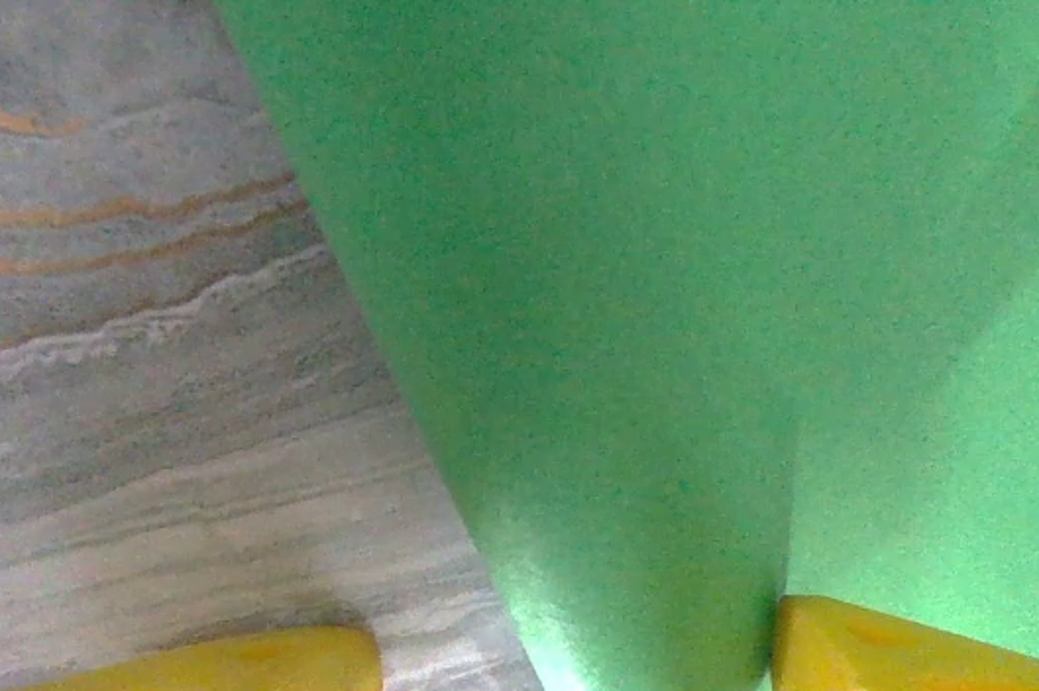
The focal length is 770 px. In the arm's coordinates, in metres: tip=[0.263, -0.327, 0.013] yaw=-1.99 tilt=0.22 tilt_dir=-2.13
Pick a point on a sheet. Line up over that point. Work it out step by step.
Sheet: at (694, 271)
Where the gripper would land: (556, 642)
Error right in the image ≈ 0.012 m
Error up in the image ≈ 0.048 m
Image right, in the arm's axes = (cos(yaw), sin(yaw)) = (cos(-1.99), sin(-1.99)) = (-0.407, -0.913)
Image up, in the arm's axes = (-sin(yaw), cos(yaw)) = (0.913, -0.407)
Move = error right · image right + error up · image up = 0.012 · (-0.407, -0.913) + 0.048 · (0.913, -0.407) = (0.039, -0.030) m
New position = tip + move = (0.263, -0.327) + (0.039, -0.030) = (0.302, -0.357) m
Distance to move = √(0.039² + (-0.030)²) = 0.049 m
Lined up to begin with (within 0.02 m)? 0.049 ≥ 0.02, so no
